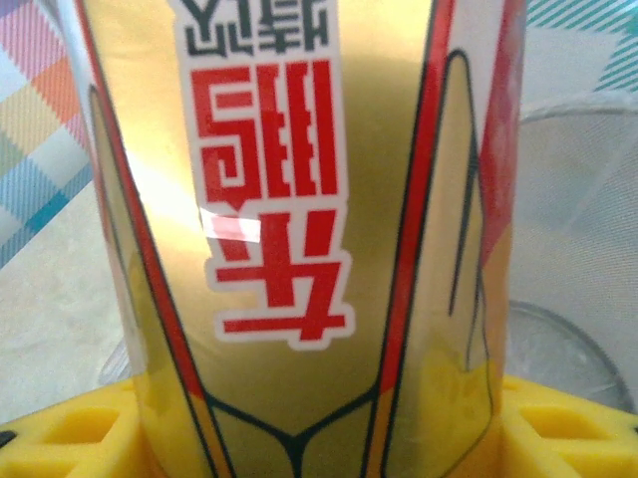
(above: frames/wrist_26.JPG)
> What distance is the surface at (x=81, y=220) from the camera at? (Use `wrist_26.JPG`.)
~67 cm
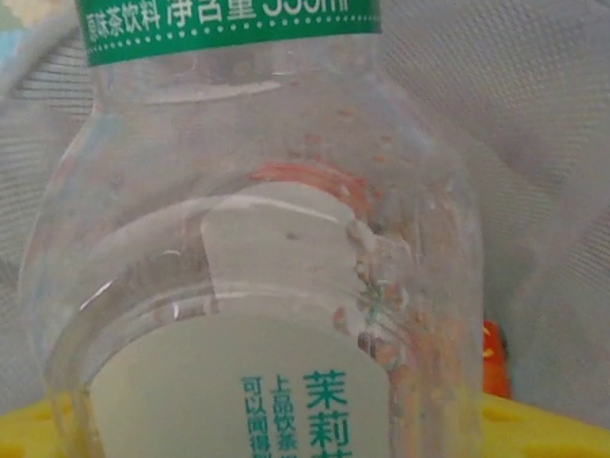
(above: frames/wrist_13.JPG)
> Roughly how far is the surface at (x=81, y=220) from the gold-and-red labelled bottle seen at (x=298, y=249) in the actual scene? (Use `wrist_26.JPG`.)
~74 cm
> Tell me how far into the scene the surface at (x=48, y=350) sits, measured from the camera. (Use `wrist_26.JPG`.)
~53 cm
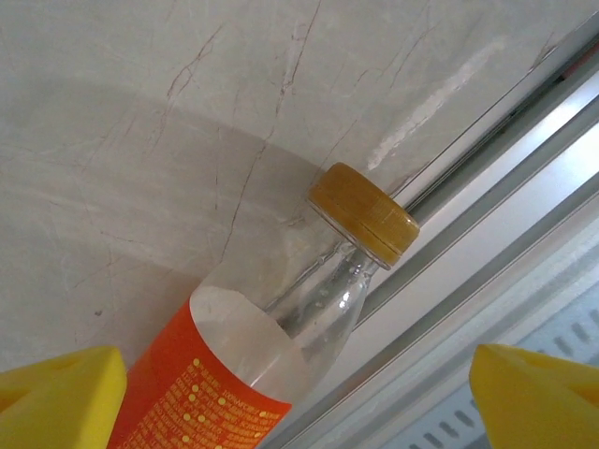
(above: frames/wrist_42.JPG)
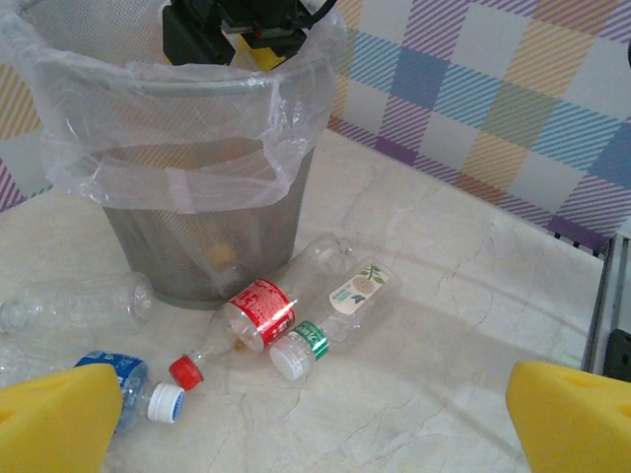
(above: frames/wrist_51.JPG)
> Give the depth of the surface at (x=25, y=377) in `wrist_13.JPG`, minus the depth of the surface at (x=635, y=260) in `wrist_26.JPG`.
-14 cm
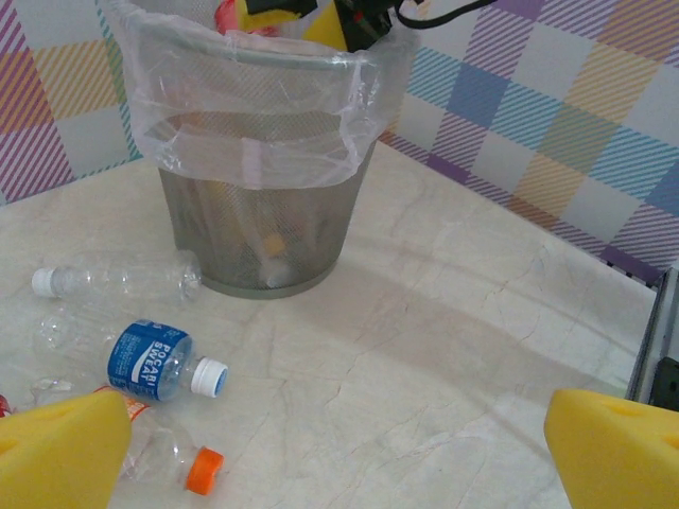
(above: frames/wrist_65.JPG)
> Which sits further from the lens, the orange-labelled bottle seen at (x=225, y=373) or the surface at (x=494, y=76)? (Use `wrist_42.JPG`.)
The surface at (x=494, y=76)
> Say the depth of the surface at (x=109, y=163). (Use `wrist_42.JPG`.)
~14 cm
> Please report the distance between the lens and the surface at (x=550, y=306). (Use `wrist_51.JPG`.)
~50 cm
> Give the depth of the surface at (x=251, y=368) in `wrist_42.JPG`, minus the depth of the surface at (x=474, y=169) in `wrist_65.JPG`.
-66 cm
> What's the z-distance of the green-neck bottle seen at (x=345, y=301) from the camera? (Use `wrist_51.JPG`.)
~41 cm
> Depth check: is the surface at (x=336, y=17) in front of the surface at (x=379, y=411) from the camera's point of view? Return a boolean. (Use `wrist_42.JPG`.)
True
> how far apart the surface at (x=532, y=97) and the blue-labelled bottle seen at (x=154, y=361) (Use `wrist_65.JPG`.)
~66 cm
